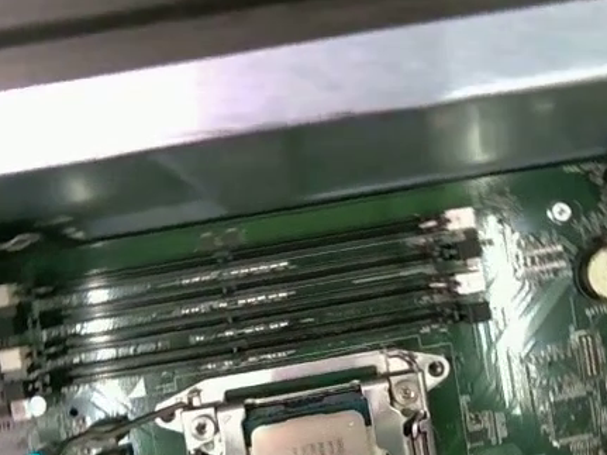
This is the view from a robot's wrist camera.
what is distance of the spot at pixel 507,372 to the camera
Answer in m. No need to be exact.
0.19m

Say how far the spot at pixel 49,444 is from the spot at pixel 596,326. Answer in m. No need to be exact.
0.19m

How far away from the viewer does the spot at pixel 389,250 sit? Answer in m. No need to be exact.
0.19m

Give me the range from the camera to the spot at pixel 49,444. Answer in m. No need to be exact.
0.19m

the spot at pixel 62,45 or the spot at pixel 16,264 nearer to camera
The spot at pixel 62,45

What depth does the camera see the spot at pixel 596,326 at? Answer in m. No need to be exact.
0.19m

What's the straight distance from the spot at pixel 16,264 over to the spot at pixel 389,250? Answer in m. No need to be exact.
0.13m

